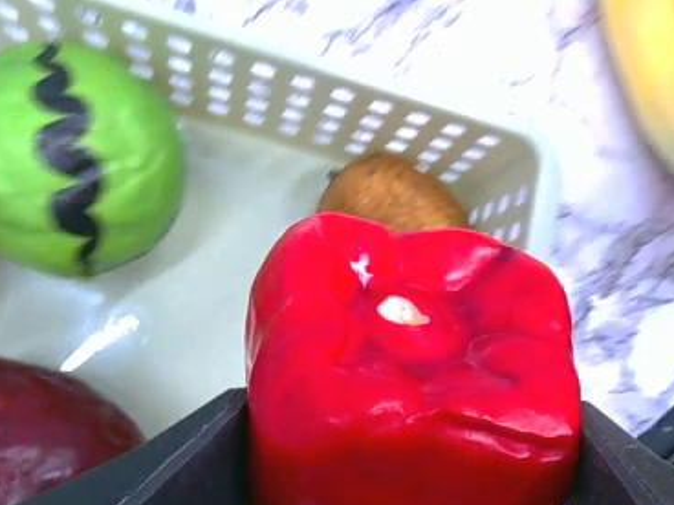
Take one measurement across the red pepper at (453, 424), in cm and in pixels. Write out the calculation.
Actual size ≈ 5.6 cm
Endpoints: (251, 424), (579, 424)
Apparent size = 579 - 251 = 328 px
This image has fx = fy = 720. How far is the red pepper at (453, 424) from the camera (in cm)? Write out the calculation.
Distance from the camera = focal length × actual size / apparent size = 720 × 5.6 / 328 = 12.3 cm
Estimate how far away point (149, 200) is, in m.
0.247
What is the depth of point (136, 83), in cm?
24.7
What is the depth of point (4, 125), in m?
0.222
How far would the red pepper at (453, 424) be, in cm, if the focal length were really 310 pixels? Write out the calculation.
Distance from the camera = focal length × actual size / apparent size = 310 × 5.6 / 328 = 5.3 cm
